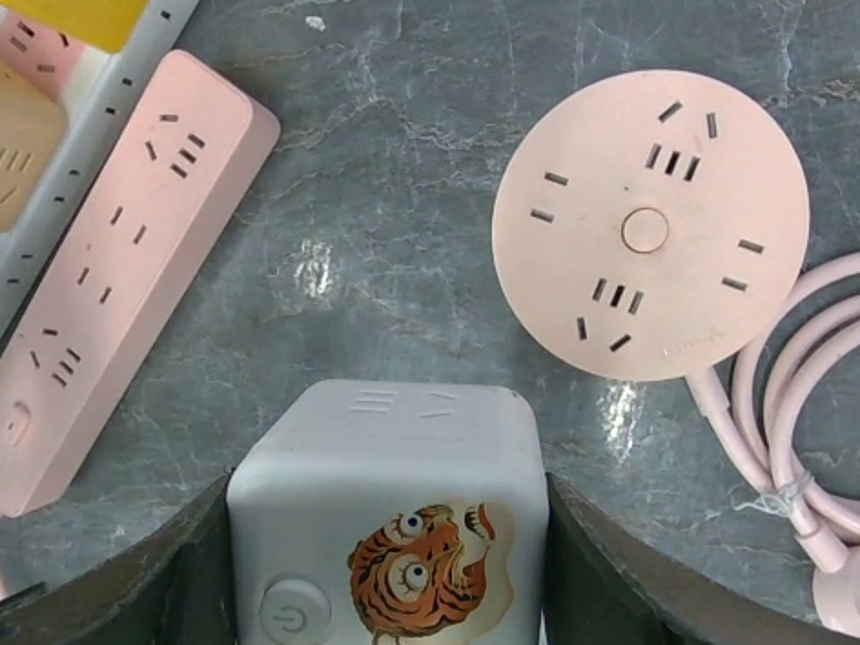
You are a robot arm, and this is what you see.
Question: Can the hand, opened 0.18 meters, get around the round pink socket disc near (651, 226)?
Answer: Yes

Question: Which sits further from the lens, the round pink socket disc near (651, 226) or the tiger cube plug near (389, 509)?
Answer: The round pink socket disc

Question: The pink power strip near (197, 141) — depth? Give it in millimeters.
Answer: 257 millimeters

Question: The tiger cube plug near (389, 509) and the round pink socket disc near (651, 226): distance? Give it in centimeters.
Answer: 15.6 centimeters

